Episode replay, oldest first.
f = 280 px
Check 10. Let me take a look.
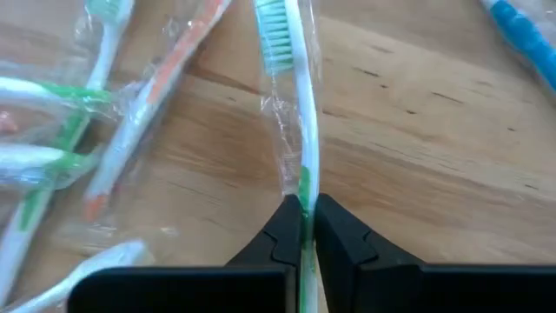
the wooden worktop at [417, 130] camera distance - 6 inches.
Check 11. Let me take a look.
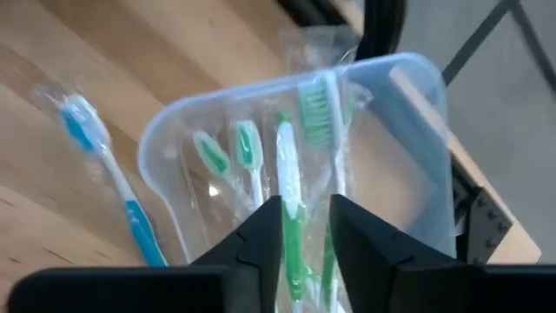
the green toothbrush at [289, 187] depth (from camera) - 6 inches.
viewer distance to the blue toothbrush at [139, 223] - 7 inches.
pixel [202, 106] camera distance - 7 inches.
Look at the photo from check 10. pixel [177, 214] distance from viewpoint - 5 inches.
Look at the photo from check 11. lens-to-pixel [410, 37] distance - 48 inches.
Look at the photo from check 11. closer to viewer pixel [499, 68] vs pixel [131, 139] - Pixel [131, 139].
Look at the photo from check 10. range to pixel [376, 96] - 6 inches.
